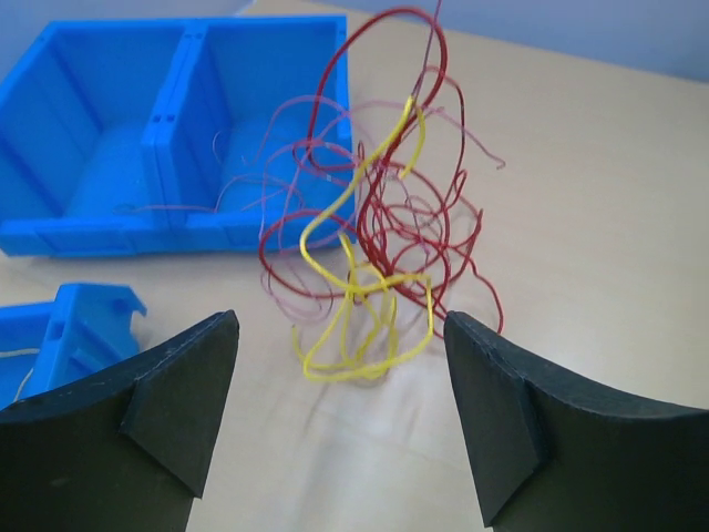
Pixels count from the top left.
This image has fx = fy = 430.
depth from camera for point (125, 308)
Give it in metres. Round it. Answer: roughly 0.32 metres
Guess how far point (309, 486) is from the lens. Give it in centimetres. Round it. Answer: roughly 29 centimetres
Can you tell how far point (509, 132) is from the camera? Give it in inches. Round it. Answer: roughly 20 inches
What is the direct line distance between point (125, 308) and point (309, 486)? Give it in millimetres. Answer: roughly 185 millimetres
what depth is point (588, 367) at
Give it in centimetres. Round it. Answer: roughly 34 centimetres
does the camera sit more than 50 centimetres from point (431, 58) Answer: yes
